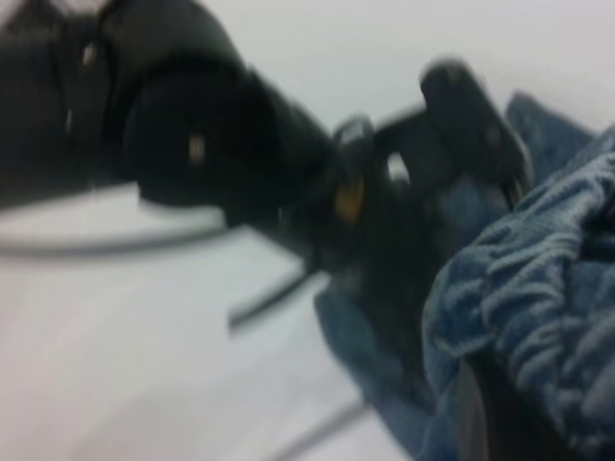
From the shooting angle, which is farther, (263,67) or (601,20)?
(263,67)

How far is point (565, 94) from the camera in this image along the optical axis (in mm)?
420

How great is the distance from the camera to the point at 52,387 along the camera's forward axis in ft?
1.789

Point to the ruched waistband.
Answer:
(538, 288)

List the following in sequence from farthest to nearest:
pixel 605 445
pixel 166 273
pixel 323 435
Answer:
pixel 166 273, pixel 323 435, pixel 605 445

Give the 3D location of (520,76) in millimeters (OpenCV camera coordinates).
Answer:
(165, -121, 447)

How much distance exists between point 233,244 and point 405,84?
20.5cm

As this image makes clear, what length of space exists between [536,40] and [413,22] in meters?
0.119

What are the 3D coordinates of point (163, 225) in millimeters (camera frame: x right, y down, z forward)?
(-135, -11, 573)

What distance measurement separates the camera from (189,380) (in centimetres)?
47.6

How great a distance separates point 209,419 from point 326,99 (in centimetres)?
29.9

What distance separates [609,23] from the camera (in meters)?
0.427

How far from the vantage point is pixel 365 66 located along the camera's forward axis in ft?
1.762

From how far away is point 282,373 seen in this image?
0.435 metres

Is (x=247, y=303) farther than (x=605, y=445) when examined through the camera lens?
Yes

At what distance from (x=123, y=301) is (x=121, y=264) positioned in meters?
0.043

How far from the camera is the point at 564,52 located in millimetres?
436

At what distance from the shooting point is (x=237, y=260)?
0.509 metres
